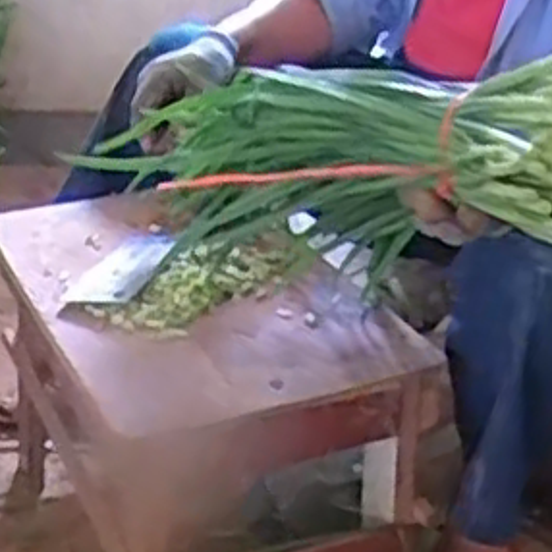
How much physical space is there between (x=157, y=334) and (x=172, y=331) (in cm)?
1.5

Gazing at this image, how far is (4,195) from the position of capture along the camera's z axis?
238.0 cm

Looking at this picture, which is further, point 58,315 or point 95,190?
point 95,190

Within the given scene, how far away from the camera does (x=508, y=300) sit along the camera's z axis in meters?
0.938

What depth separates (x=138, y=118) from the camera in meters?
1.131

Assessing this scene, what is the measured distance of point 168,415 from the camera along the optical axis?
36.70 inches

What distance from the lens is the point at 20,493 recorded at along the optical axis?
141.5cm

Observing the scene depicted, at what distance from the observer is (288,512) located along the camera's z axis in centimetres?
121.5

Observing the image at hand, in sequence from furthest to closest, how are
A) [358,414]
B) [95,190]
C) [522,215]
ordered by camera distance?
[95,190]
[358,414]
[522,215]

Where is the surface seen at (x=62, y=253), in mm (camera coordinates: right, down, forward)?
(-244, -26, 1255)

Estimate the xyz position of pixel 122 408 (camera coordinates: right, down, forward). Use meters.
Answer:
(-0.132, 0.114, 0.941)

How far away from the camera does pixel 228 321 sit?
1.085 meters

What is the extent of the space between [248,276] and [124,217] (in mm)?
222

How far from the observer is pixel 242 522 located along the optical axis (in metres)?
1.237

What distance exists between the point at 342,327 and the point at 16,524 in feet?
1.854

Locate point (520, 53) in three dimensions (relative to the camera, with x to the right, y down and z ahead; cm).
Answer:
(26.1, -23.9, 126.4)

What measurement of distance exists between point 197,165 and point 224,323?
0.171 metres

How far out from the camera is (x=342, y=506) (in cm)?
118.6

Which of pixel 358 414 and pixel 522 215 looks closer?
pixel 522 215

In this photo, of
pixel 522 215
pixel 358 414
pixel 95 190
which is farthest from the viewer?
pixel 95 190

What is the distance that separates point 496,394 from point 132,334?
1.124 feet

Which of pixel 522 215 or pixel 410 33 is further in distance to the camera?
pixel 410 33

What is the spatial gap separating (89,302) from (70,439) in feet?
0.628
